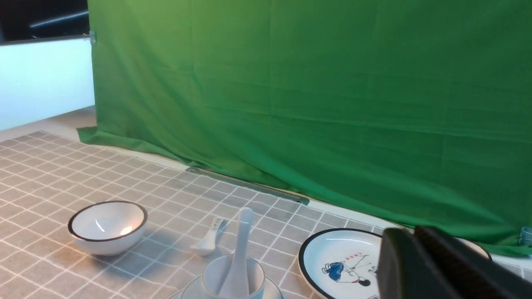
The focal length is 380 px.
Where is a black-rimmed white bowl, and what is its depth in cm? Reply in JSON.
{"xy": [108, 224], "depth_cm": 61.1}
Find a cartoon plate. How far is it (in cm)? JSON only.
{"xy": [341, 250], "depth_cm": 62.7}
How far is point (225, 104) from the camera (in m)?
0.815
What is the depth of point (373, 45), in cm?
65.8
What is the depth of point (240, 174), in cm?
83.9
